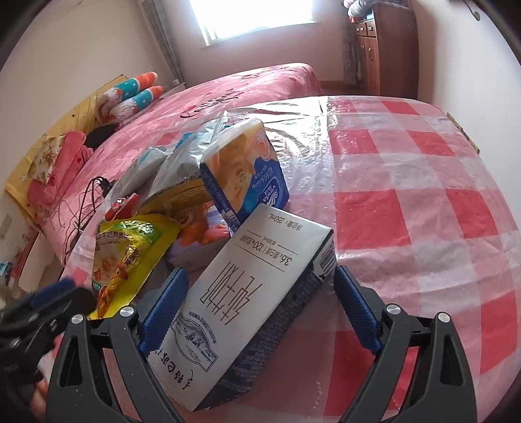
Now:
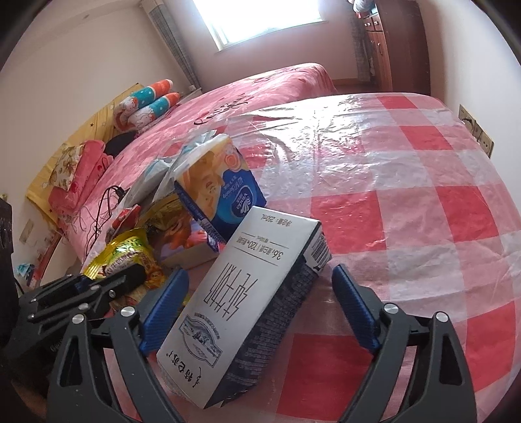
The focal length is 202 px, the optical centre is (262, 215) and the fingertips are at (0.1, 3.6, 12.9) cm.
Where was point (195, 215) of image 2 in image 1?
[221, 205]
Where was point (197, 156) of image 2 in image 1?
[228, 138]
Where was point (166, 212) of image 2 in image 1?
[179, 202]
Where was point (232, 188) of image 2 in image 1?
[263, 178]
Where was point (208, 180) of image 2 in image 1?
[239, 167]
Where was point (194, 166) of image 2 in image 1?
[225, 149]
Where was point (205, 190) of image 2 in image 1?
[235, 178]
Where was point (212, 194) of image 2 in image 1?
[242, 183]
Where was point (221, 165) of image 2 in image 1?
[253, 151]
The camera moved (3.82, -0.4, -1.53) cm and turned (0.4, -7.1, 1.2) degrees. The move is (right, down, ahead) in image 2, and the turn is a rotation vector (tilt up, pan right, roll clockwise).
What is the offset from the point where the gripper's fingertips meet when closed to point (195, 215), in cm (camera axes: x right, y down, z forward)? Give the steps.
Match in image 1: (221, 205)
Lens distortion: small
Corrected for the turn = (221, 205) rotated by (-0.4, 7.1, -1.2) degrees = (246, 207)
Shift in x = 246 - 195 = 51 px
Pixels from centre = 246 - 262 = -16 px
Depth = (focal length · move right - pixels from centre · move ahead) / shift = (202 · 3.82 - (-16) · (-1.53)) / 51 = (771.64 - 24.48) / 51 = 747.16 / 51 = 14.7 cm
Right of the camera = (x - centre x) · depth / focal length = (195 - 262) · 14.7 / 202 = -4.9 cm
Down from the camera = (y - centre y) · depth / focal length = (215 - 215) · 14.7 / 202 = 0.0 cm
From the fingertips = (right, down, depth) - fingertips = (-4.9, 0.0, 14.7) - (0.1, 3.6, 12.9) = (-5.0, -3.6, 1.8) cm
If I closed now, would that point be between the fingertips? no
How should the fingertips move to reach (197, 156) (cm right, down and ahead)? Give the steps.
Match in image 1: (228, 138)
Lens distortion: small
Corrected for the turn = (228, 138) rotated by (-0.4, 7.1, -1.2) degrees = (252, 141)
Shift in x = 252 - 197 = 55 px
Pixels from centre = 252 - 262 = -10 px
Depth = (focal length · move right - pixels from centre · move ahead) / shift = (202 · 3.82 - (-10) · (-1.53)) / 55 = (771.64 - 15.3) / 55 = 756.34 / 55 = 13.8 cm
Right of the camera ≈ -4.8 cm
Down from the camera ≈ -4.4 cm
From the fingertips = (right, down, depth) - fingertips = (-4.8, -4.4, 13.8) - (0.1, 3.6, 12.9) = (-4.9, -8.0, 0.9) cm
If I closed now, would that point be between the fingertips? no
